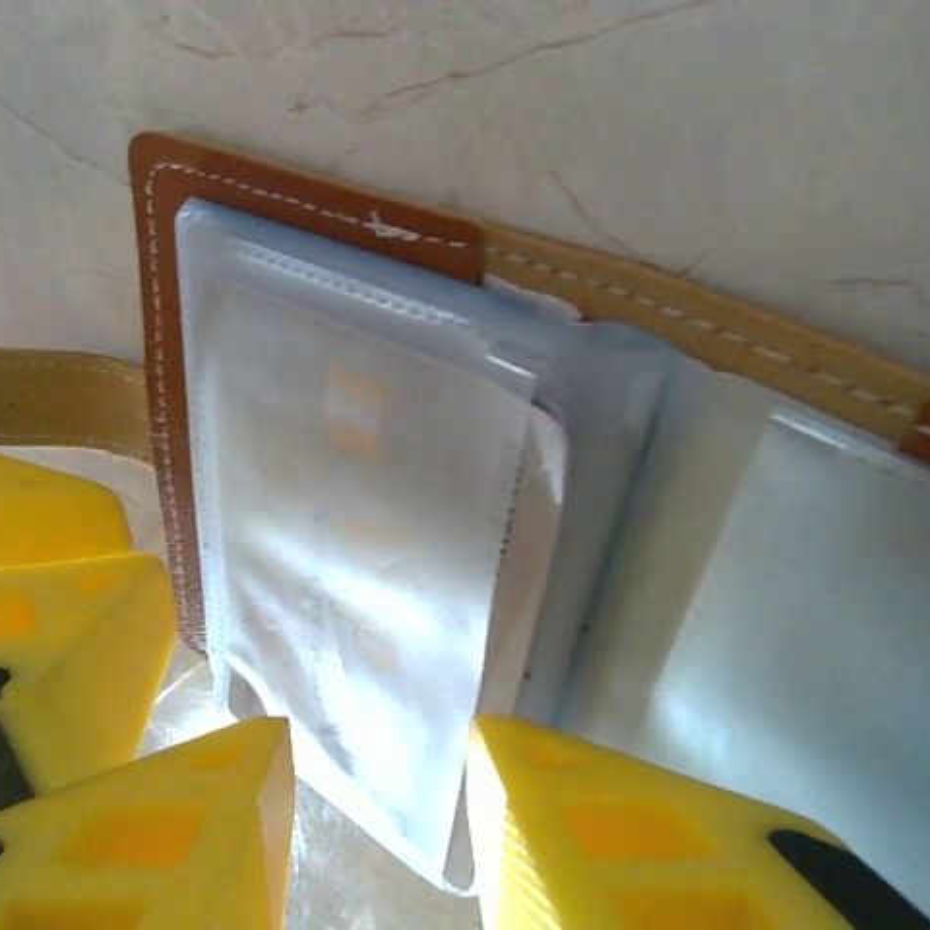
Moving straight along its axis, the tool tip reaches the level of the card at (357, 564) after 20 millimetres.
